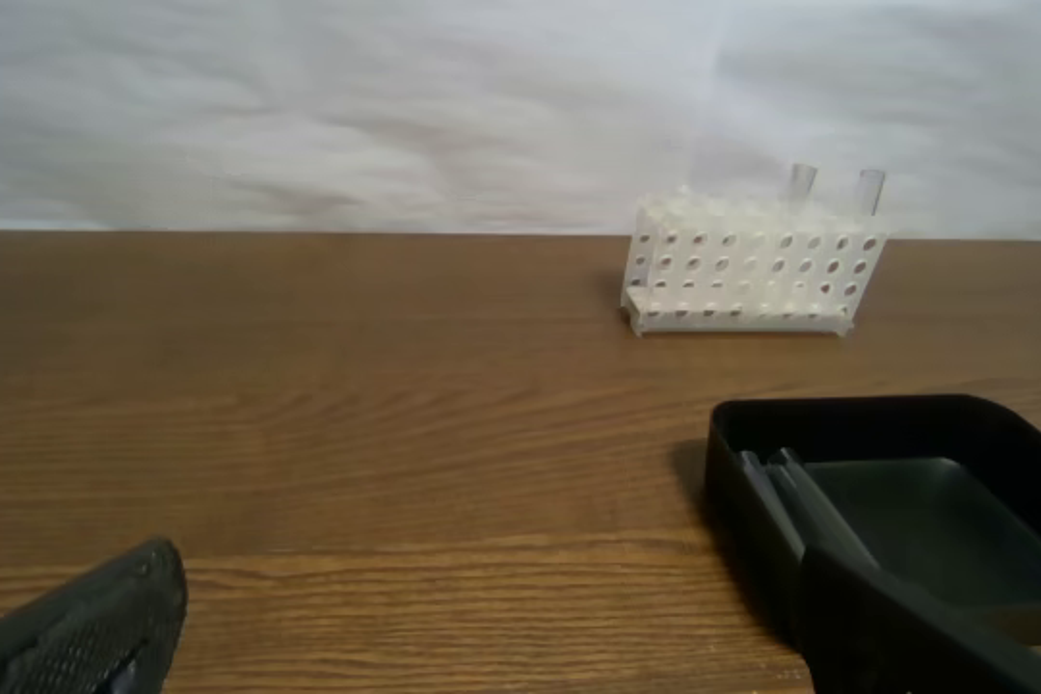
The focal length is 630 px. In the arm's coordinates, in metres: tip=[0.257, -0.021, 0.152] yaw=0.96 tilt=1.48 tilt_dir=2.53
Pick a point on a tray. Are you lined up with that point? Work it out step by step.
Tray: pixel (901, 521)
Spot straight below the gripper: below the picture
Offset right in the picture ≈ 0.225 m
Offset up in the picture ≈ 0.174 m
Picture right, in the arm's axes = (cos(yaw), sin(yaw)) = (cos(0.96), sin(0.96)) = (0.574, 0.819)
Picture up, in the arm's axes = (-sin(yaw), cos(yaw)) = (-0.819, 0.574)
Move = offset right × picture right + offset up × picture up = 0.225 × (0.574, 0.819) + 0.174 × (-0.819, 0.574) = (-0.013, 0.284) m
Target = tip + move = (0.257, -0.021) + (-0.013, 0.284) = (0.244, 0.263) m
Length of the move = √((-0.013)² + 0.284²) = 0.284 m
Lined up (within 0.02 m)? 0.284 ≥ 0.02, so no
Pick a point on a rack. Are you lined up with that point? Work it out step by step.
Rack: pixel (756, 270)
Spot straight below the gripper: below the picture
Offset right in the picture ≈ 0.197 m
Offset up in the picture ≈ 0.367 m
Picture right, in the arm's axes = (cos(yaw), sin(yaw)) = (cos(0.96), sin(0.96)) = (0.574, 0.819)
Picture up, in the arm's axes = (-sin(yaw), cos(yaw)) = (-0.819, 0.574)
Move = offset right × picture right + offset up × picture up = 0.197 × (0.574, 0.819) + 0.367 × (-0.819, 0.574) = (-0.187, 0.372) m
Target = tip + move = (0.257, -0.021) + (-0.187, 0.372) = (0.070, 0.351) m
Length of the move = √((-0.187)² + 0.372²) = 0.416 m
Lined up (within 0.02 m)? 0.416 ≥ 0.02, so no
